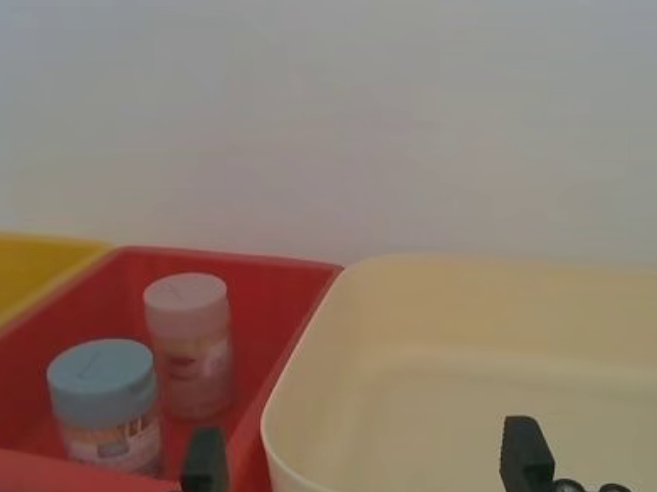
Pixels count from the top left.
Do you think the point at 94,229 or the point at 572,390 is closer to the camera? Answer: It's the point at 572,390.
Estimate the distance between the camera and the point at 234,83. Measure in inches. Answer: Estimated at 18.7 in.
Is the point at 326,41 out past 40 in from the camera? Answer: no
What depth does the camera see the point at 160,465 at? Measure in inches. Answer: Its depth is about 12.8 in.
